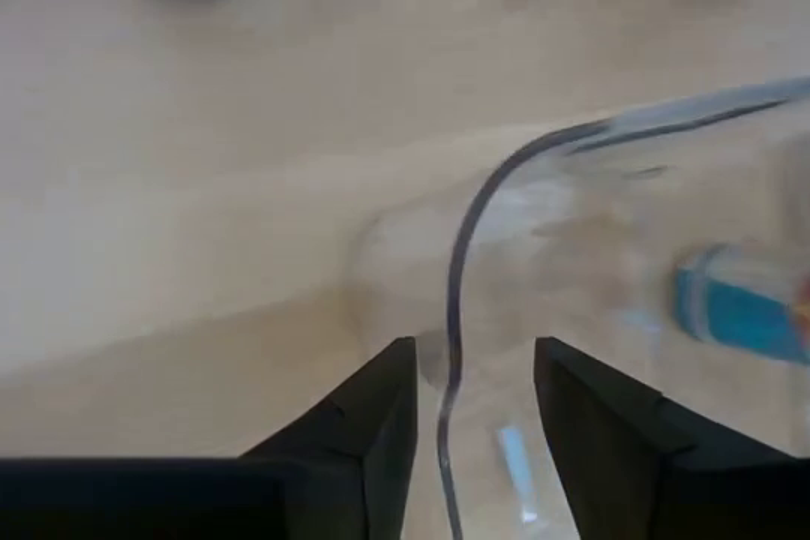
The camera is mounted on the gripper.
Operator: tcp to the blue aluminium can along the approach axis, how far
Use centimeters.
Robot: 9.9cm
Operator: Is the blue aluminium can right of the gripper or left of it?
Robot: right
